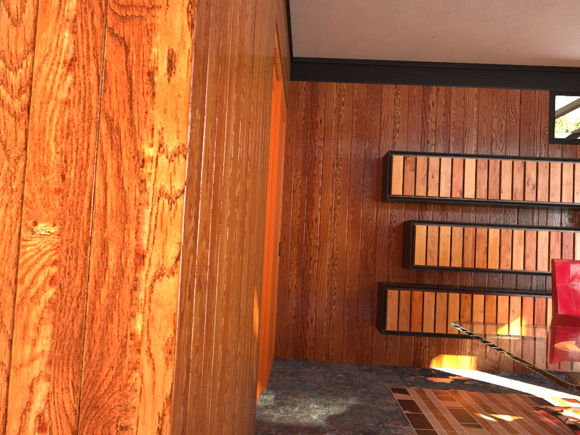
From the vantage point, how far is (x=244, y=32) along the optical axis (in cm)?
143

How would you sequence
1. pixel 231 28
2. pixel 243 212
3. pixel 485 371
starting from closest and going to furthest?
pixel 231 28, pixel 243 212, pixel 485 371

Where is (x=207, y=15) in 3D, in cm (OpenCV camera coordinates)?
(-15, -38, 94)

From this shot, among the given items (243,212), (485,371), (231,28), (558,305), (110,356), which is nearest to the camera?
(110,356)

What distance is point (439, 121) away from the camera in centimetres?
428

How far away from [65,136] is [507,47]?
12.8 ft

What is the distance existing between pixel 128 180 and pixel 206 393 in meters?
0.53

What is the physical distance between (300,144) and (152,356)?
3604 mm

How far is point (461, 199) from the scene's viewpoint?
3952mm

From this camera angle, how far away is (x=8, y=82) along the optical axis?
2.78 ft

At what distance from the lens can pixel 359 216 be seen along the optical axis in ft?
14.0

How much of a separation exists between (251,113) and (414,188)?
253 centimetres

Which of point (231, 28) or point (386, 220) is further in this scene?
point (386, 220)

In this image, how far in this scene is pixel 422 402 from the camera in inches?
126

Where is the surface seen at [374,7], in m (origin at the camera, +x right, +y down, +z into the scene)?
(0.56, -1.41, 3.37)

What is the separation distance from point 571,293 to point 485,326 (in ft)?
3.83

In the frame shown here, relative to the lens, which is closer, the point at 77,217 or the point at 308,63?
the point at 77,217

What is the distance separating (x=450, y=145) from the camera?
427cm

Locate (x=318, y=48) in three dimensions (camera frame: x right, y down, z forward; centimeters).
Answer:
(23, -139, 413)

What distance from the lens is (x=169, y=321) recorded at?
32.3 inches

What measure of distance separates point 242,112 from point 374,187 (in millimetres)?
2934

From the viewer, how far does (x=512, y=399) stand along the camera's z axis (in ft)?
11.1

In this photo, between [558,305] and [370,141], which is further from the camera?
[370,141]
